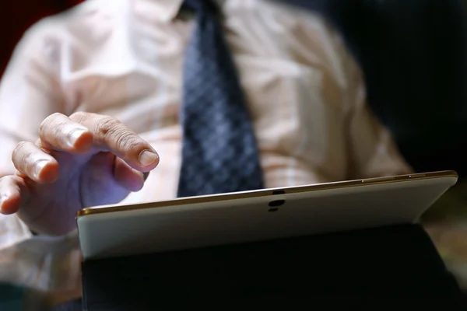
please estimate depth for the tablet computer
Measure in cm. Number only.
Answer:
52
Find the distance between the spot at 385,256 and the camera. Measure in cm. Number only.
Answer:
55
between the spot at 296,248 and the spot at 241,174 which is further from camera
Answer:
spot at 241,174
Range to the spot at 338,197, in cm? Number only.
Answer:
52
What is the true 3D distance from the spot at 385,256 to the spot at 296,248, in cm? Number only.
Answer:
6
